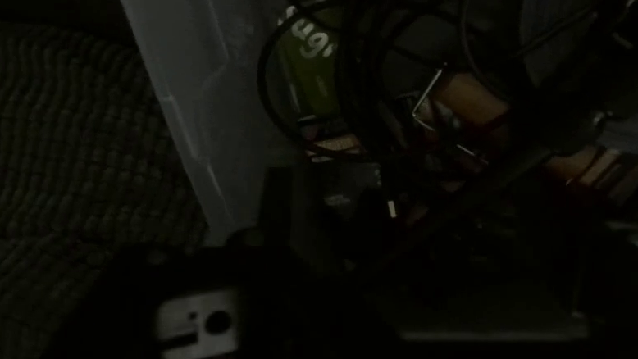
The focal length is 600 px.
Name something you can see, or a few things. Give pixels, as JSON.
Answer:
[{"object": "looped cables", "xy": [360, 37]}]

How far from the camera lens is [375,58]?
16.11 inches

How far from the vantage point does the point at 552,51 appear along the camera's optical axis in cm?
35.9

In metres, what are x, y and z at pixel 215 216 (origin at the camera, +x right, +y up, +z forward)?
(-0.065, -0.023, 0.379)

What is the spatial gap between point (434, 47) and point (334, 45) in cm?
7.1

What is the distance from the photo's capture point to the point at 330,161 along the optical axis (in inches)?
19.08

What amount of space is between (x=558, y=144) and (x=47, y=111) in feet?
1.095

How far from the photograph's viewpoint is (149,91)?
44.1cm

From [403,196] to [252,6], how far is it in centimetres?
18.0

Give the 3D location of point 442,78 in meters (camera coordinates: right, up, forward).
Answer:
(0.084, 0.070, 0.413)

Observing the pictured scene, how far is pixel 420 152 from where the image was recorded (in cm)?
43.3

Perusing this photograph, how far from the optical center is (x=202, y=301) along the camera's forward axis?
10.9 centimetres

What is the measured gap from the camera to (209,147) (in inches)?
14.71

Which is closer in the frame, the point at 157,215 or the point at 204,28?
the point at 204,28

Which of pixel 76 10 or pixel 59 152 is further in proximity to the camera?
pixel 76 10

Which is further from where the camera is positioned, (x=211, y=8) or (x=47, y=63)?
(x=47, y=63)

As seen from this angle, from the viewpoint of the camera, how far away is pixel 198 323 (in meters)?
0.115

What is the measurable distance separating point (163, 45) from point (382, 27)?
14.7 centimetres
